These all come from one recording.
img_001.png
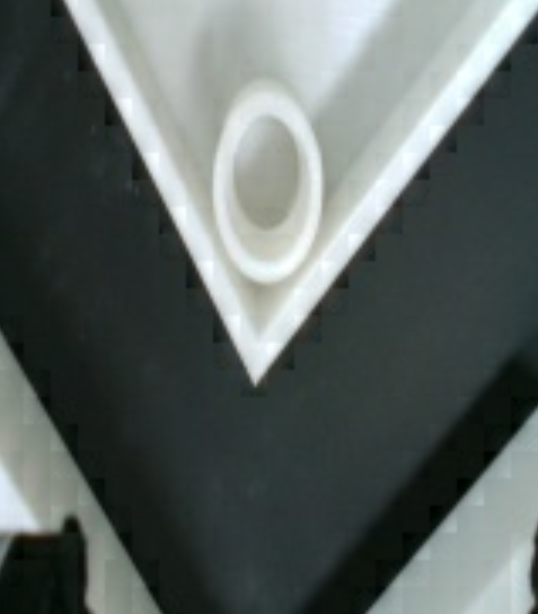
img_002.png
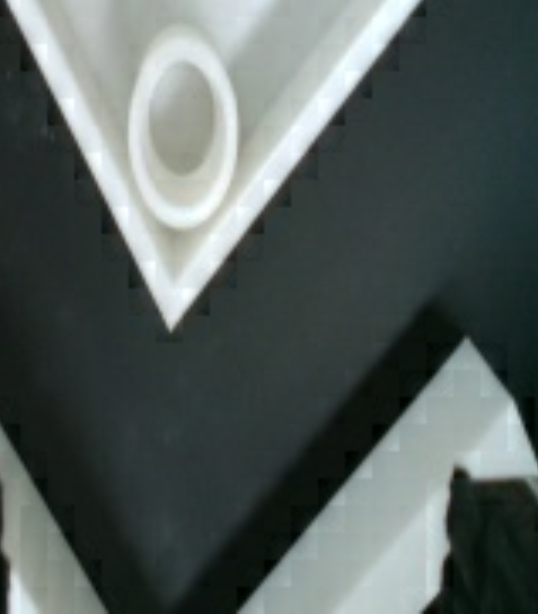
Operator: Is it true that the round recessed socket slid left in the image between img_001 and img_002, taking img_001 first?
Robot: yes
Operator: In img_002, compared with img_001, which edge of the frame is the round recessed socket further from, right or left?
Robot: right
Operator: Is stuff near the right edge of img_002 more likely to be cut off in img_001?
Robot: yes
